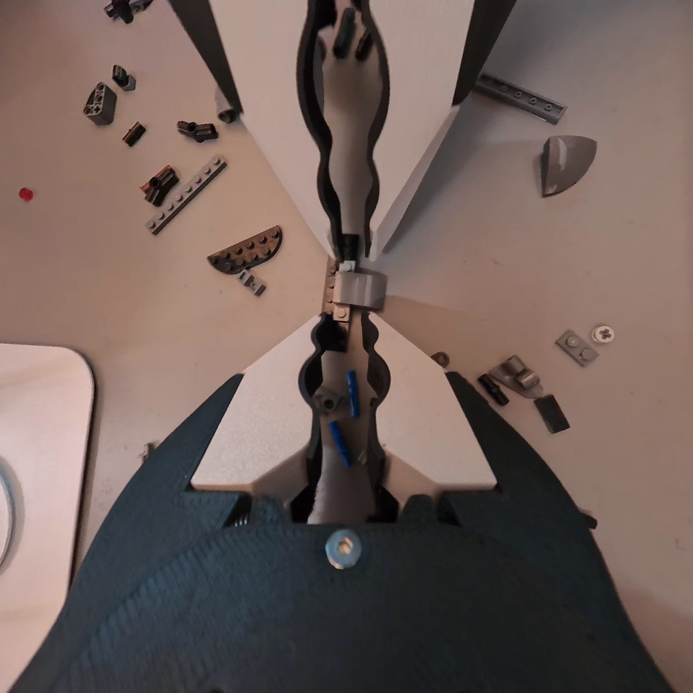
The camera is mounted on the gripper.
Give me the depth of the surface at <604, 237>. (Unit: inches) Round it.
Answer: around 5in
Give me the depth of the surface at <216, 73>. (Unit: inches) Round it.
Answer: around 3in
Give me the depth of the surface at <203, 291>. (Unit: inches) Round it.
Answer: around 7in
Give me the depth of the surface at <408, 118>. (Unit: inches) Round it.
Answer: around 3in
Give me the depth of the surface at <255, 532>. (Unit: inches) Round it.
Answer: around 2in
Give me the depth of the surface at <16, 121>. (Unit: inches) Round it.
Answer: around 8in
